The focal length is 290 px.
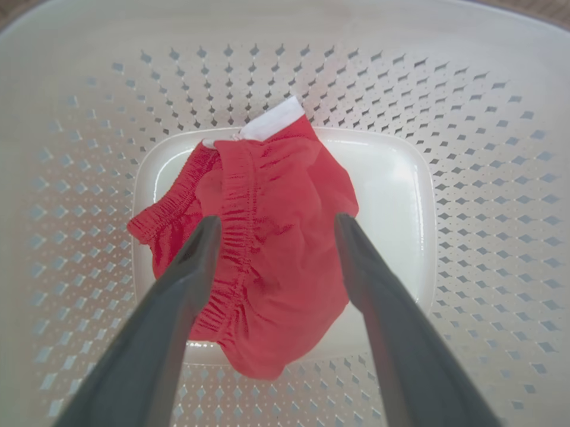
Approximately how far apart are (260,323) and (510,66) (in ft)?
0.621

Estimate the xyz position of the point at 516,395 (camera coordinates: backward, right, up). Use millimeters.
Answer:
(-182, 147, -116)

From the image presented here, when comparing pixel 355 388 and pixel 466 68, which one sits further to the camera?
pixel 355 388

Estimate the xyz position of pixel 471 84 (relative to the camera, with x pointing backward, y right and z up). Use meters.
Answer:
(-0.171, 0.111, 0.077)

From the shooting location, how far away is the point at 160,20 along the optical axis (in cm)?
11.9

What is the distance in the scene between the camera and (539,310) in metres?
0.191

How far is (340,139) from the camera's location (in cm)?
25.8

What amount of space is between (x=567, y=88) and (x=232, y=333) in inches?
8.75

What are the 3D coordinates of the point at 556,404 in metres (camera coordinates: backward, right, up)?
(-0.164, 0.157, -0.111)

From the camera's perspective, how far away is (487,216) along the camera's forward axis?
22.9 centimetres

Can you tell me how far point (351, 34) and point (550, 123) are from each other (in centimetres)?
13.3

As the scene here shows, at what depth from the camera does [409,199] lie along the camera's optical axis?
0.917 feet

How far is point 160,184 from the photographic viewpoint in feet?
0.742

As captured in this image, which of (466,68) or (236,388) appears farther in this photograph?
(236,388)

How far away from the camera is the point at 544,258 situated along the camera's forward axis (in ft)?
0.621

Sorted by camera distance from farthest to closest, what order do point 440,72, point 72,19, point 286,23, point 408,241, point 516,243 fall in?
point 408,241 → point 516,243 → point 440,72 → point 286,23 → point 72,19

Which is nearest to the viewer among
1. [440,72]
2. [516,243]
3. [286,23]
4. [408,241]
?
[286,23]

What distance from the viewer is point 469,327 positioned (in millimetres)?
237

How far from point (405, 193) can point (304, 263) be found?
0.173 m

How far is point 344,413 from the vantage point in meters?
0.198

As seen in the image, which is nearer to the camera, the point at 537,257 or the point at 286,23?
the point at 286,23

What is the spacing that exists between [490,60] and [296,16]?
0.106m
